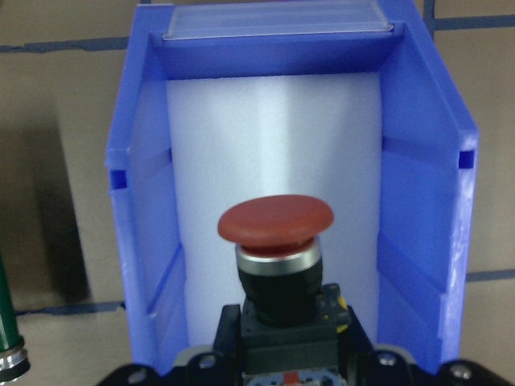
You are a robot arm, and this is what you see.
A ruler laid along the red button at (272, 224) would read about 42 millimeters.
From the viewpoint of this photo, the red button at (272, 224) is 127 millimeters away.
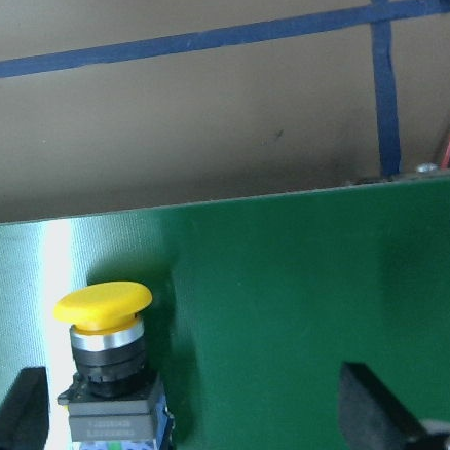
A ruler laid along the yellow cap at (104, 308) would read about 38 millimeters.
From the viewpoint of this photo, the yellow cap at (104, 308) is 181 millimeters away.
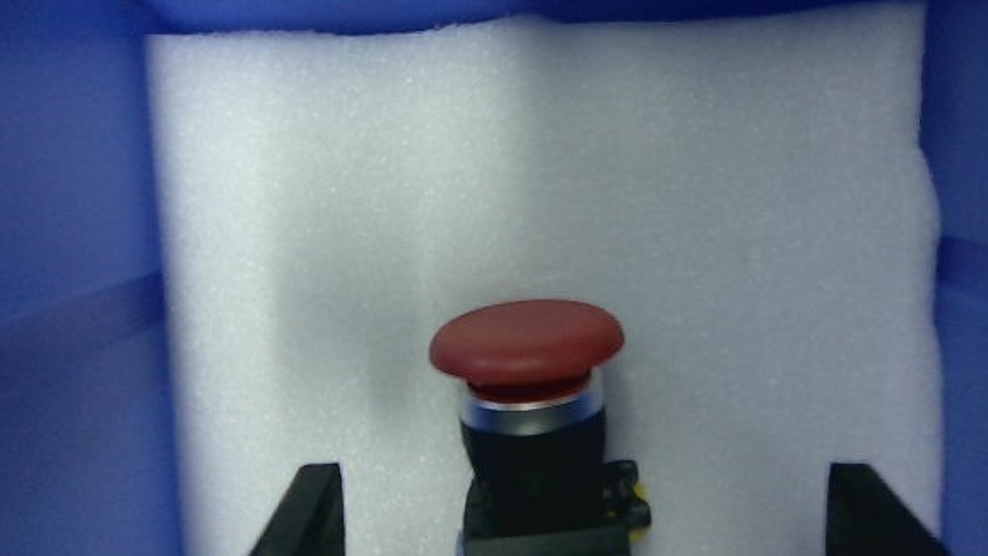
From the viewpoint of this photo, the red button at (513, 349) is 153 millimeters away.
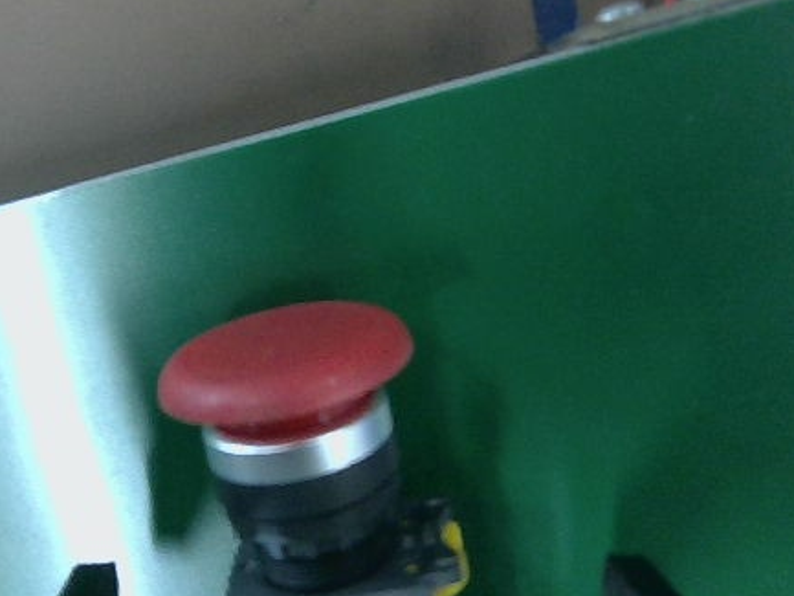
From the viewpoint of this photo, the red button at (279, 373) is 127 millimeters away.
